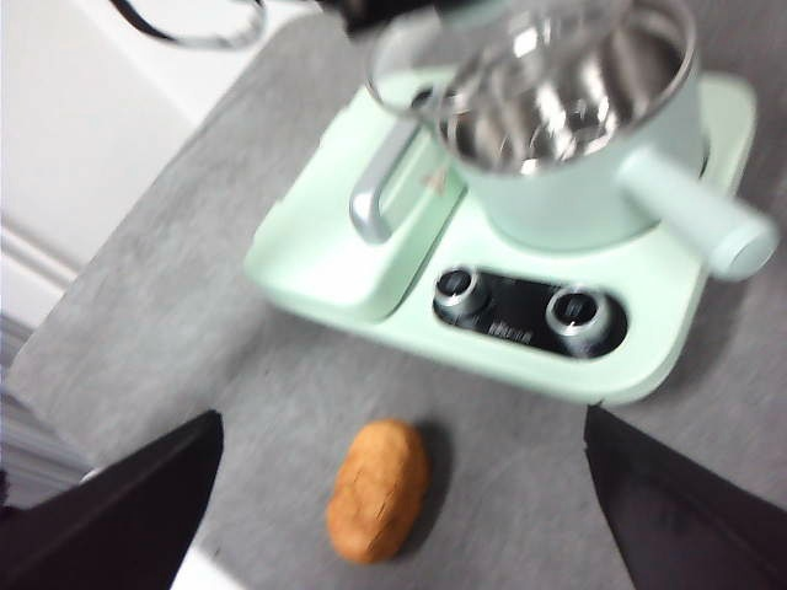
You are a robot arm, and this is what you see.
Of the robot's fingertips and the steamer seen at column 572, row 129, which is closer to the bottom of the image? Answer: The robot's fingertips.
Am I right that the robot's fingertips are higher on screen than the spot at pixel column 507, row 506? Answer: Yes.
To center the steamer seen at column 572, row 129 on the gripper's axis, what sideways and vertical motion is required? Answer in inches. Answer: 4.2 inches to the right, 1.6 inches up.
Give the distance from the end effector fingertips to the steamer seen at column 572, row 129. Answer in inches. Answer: About 11.2 inches.
